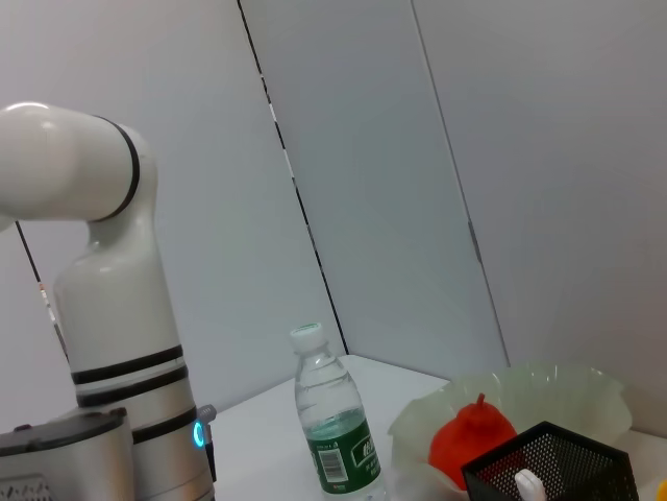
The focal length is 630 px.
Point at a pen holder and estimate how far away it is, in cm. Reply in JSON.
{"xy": [547, 471], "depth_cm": 42.5}
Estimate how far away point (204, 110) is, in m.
0.972
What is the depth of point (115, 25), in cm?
91.4
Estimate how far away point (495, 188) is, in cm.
64.3
